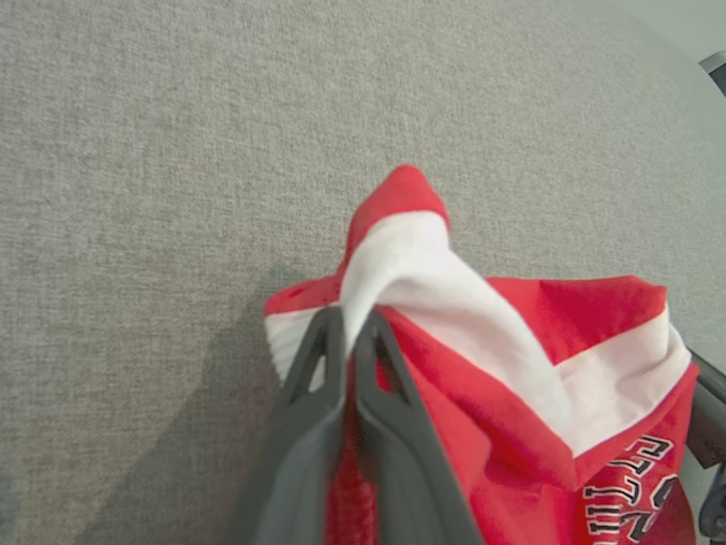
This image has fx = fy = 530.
Need depth of point (x=647, y=386) from the camera. (in centimeters) Leave out the unit.
Answer:
20.1
Need depth of point (x=418, y=469) from the camera. (in centimeters) Leave out the unit.
Answer:
6.8
Need depth of point (x=76, y=370) from the camera. (in centimeters) Leave out the unit.
Answer:
11.6
Need depth of point (x=160, y=39) from the camera. (in centimeters) Leave out the unit.
Answer:
15.3
Need depth of point (x=650, y=482) from the camera. (in centimeters) Leave out the unit.
Answer:
19.7
